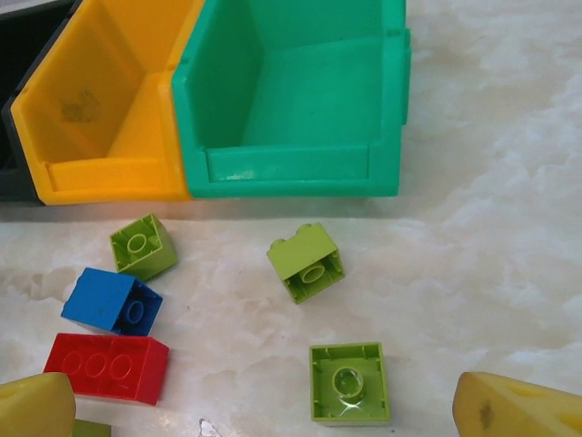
Is the straight-line distance from the robot's fingertips to the lime green brick near (x=307, y=264) more than 0.06 meters? Answer yes or no. yes
The blue brick near (x=112, y=302) left of the jaws? Answer yes or no. yes
In which horizontal direction in the image should the gripper be moved to line up with the green container near (x=292, y=87)? right
To bring the blue brick near (x=112, y=302) over to the green container near (x=292, y=87), does the robot need to move it down or up in the image? up
hey, quick one: if someone slid the lime green brick near (x=307, y=264) over to the green container near (x=292, y=87), would it be getting closer to the camera or farther from it? farther
